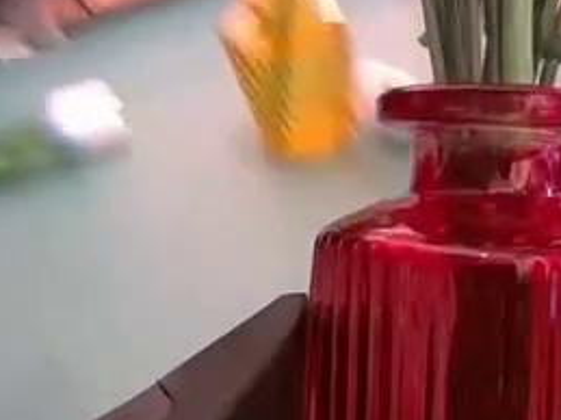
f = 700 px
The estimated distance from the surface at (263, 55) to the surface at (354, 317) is thirteen inches.
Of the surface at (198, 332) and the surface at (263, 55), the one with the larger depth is the surface at (263, 55).
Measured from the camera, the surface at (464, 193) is four inches away.
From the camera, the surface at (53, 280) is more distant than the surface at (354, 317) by twelve inches.
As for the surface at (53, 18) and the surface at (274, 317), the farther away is the surface at (53, 18).
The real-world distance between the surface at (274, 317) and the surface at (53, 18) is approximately twenty-three inches.
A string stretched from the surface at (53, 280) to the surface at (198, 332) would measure four inches.
